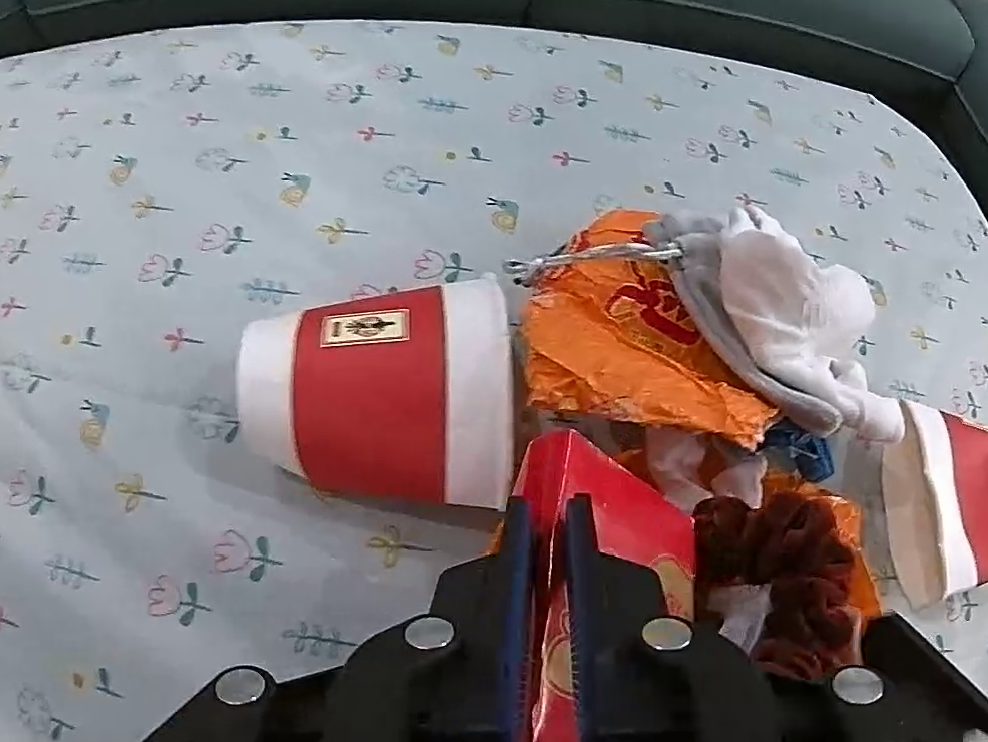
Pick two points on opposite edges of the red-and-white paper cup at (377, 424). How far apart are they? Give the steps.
Real span ≈ 6.6 cm
Opposite edges: (372, 296), (380, 496)
Apparent span = sqrt((380 - 372)^2 + (496 - 296)^2) = 200 px
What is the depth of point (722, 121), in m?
0.342
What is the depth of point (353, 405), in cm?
18.1
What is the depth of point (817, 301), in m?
0.184
